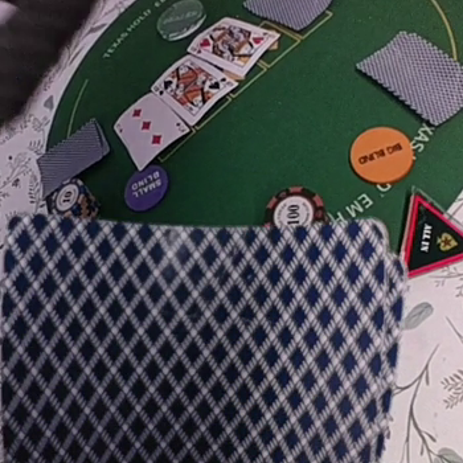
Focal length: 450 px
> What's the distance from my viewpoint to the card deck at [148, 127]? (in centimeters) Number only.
43.2
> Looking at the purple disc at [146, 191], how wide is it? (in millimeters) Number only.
44
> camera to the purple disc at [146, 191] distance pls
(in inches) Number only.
16.0
